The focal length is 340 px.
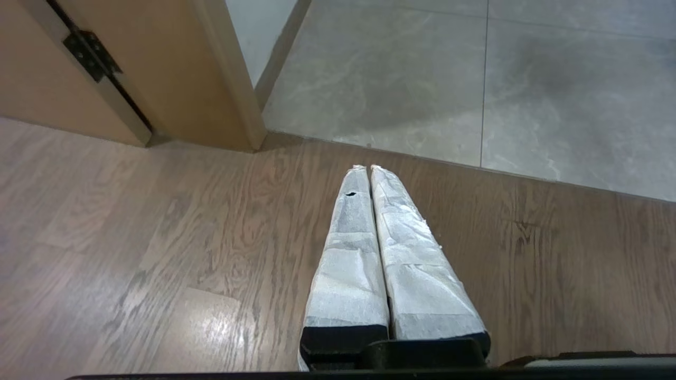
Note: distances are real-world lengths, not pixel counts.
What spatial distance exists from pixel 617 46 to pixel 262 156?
1134mm

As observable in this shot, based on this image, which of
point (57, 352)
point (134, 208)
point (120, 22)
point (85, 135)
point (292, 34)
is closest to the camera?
point (120, 22)

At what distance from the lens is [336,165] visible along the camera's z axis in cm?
86.7

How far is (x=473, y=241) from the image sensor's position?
763mm

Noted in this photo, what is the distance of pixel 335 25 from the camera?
1131 mm

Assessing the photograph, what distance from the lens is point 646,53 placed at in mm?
1041

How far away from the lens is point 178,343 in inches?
26.63

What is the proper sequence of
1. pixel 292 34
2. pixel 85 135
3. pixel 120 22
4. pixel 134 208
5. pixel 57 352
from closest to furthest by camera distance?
1. pixel 120 22
2. pixel 57 352
3. pixel 134 208
4. pixel 85 135
5. pixel 292 34

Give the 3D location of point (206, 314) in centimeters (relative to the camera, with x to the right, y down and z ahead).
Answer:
(-26.8, 24.1, 70.1)

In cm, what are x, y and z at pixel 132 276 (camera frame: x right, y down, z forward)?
(-44.3, 17.4, 74.2)

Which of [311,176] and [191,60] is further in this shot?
[311,176]

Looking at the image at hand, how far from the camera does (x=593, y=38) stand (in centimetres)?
108.0

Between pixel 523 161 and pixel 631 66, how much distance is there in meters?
0.532

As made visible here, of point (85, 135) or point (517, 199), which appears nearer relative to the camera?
point (517, 199)

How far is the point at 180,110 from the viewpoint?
2.594ft

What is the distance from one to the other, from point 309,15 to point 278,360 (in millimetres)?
1049

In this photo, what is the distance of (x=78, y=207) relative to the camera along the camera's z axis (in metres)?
0.826

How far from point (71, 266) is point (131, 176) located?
241 millimetres

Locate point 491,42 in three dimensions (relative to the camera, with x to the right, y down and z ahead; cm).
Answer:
(48.2, -48.4, 107.9)

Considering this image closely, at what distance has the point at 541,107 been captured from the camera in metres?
0.946

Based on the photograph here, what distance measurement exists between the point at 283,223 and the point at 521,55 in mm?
884

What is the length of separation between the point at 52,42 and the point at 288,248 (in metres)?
0.592

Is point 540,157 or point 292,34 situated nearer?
point 540,157
